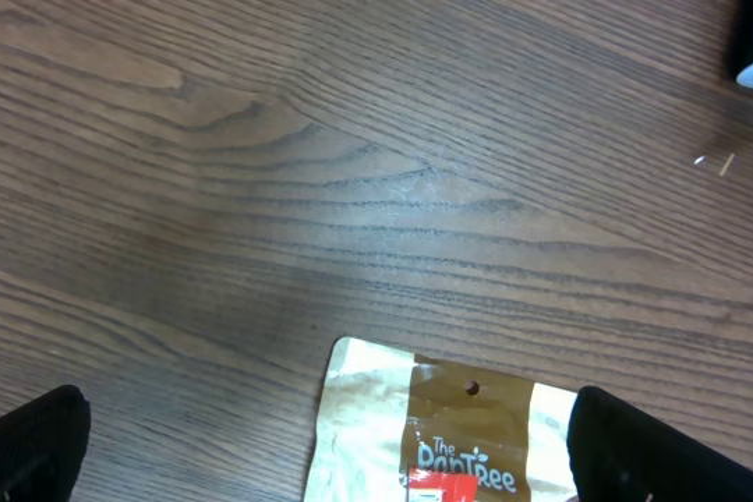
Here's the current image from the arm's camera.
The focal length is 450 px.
**Question:** How far should the fingers shift up or down, in the wrist frame, to be in line with the packet seen at (x=421, y=413)? Give it in cm.
**Answer:** 11.4cm down.

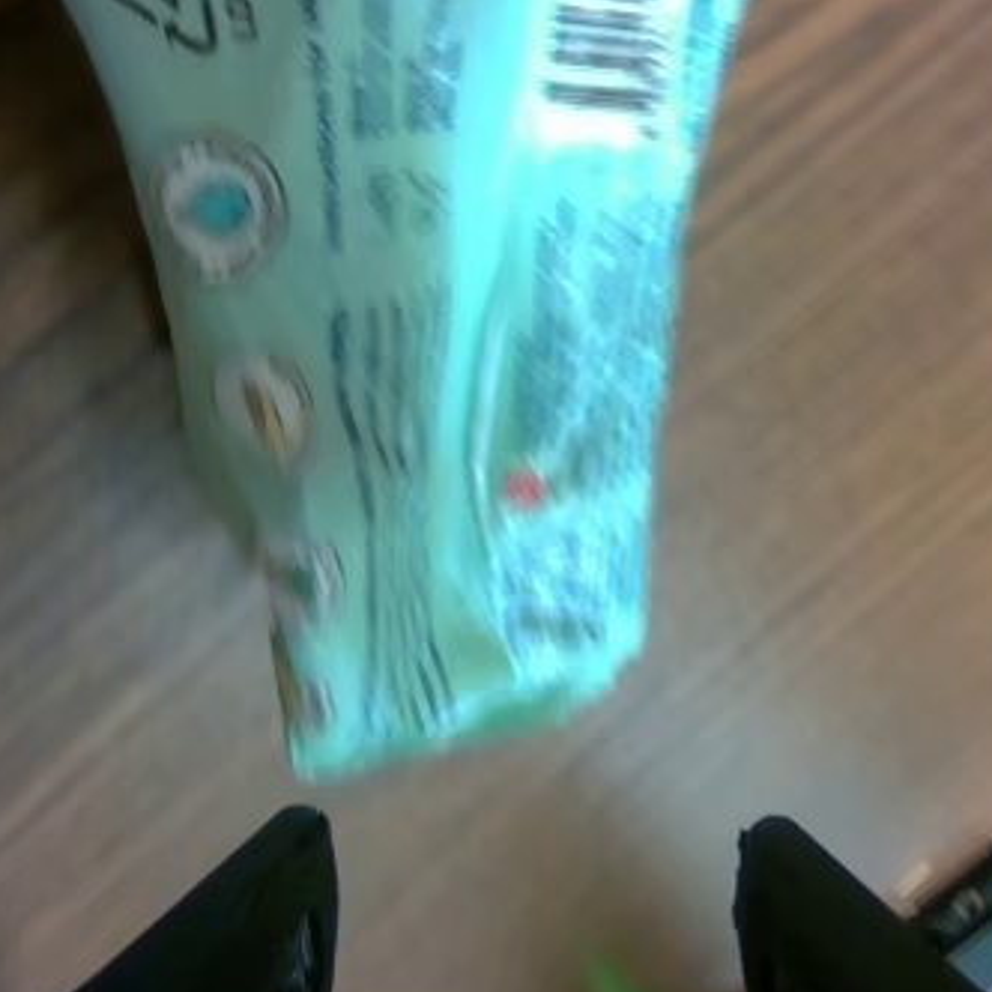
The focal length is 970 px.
**Question:** How far should the fingers shift up or down, in the wrist frame, to be in line with the small barcode seen at (x=605, y=79)? Give it in cm.
**Answer:** 7.0cm up.

